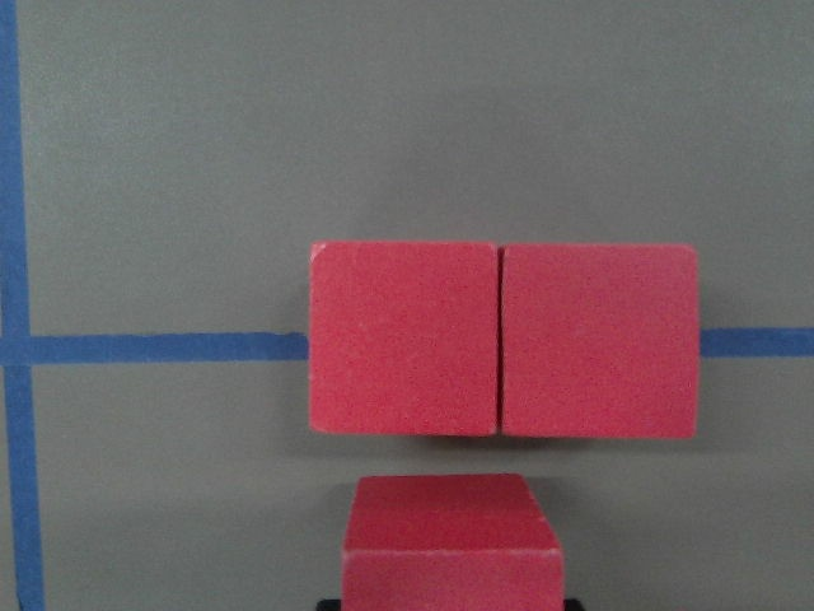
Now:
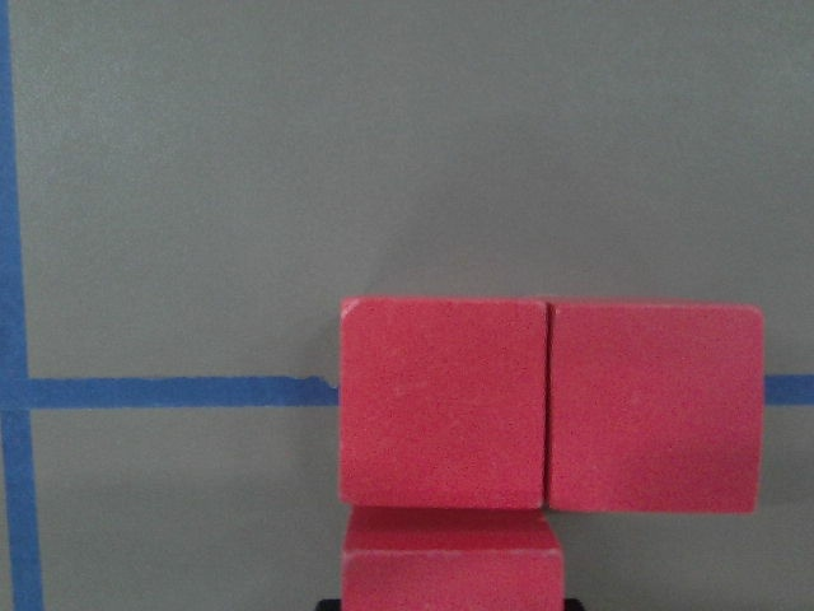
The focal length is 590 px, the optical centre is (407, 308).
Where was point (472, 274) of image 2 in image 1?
[441, 235]
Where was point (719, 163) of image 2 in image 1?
[670, 129]
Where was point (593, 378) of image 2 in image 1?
[541, 312]
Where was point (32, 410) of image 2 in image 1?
[33, 365]
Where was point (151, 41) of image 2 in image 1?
[145, 24]
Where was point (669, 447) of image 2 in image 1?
[612, 375]
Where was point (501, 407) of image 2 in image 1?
[457, 340]
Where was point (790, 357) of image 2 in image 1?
[743, 310]
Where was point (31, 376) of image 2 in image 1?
[32, 333]
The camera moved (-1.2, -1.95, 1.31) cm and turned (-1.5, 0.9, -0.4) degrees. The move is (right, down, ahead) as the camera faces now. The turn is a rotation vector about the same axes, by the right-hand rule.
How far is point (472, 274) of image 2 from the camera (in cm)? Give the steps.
Same point in image 1: (441, 235)
Lens distortion: small
With the camera's turn undone = (441, 235) rotated by (1.5, -0.9, 0.4) degrees = (432, 220)
Disparity in y = 220 - 274 = -54 px
Pixels from centre = 220 - 308 = -88 px
Depth = (focal length × move down - pixels from centre × move ahead) / disparity = (590 × (-1.95) - (-88) × 1.31) / (-54) = (-1150.5 - (-115.28)) / (-54) = -1035.22 / (-54) = 19.2 cm
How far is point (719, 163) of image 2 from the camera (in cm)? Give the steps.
Same point in image 1: (670, 129)
Lens distortion: small
With the camera's turn undone = (670, 129) rotated by (1.5, -0.9, 0.4) degrees = (662, 115)
Disparity in x = 662 - 719 = -57 px
Pixels from centre = 662 - 407 = 255 px
Depth = (focal length × move right - pixels from centre × move ahead) / disparity = (590 × (-1.2) - 255 × 1.31) / (-57) = (-708 - 334.05) / (-57) = -1042.05 / (-57) = 18.3 cm
